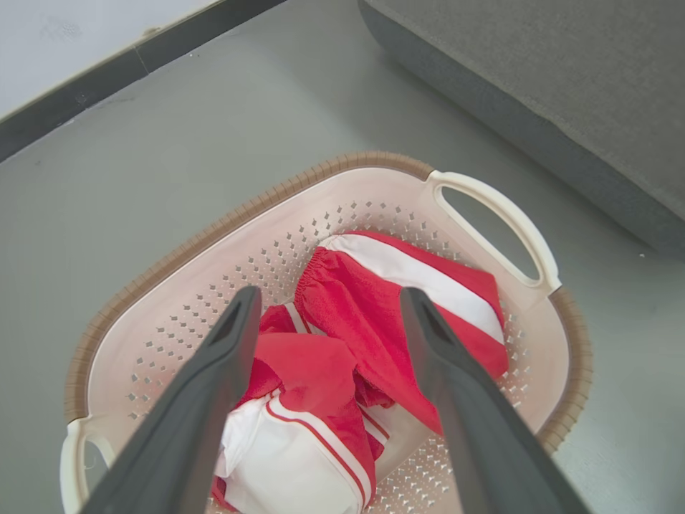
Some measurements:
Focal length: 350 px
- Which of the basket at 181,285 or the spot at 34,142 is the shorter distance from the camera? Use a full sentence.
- Weighing the basket at 181,285 against the spot at 34,142 for camera distance, the nearer is the basket at 181,285.
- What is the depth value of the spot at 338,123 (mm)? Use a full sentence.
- From the viewpoint of this photo, the spot at 338,123 is 507 mm away.
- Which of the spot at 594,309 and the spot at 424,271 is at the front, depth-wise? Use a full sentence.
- Out of the spot at 594,309 and the spot at 424,271, closest to the camera is the spot at 424,271.
